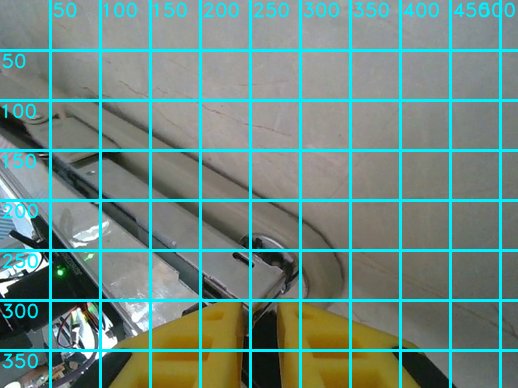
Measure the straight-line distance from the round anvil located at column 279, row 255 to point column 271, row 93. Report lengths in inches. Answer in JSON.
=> {"value_in": 1.8}
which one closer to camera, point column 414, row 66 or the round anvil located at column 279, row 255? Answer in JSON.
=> {"value": "point column 414, row 66"}
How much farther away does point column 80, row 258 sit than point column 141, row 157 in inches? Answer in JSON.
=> {"value_in": 8.8}
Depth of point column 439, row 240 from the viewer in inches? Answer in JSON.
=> {"value_in": 2.8}
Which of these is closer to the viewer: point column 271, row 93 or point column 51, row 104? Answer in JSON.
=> {"value": "point column 271, row 93"}
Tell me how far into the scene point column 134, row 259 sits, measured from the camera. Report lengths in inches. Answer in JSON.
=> {"value_in": 8.8}
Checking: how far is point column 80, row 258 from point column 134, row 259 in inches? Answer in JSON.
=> {"value_in": 6.6}
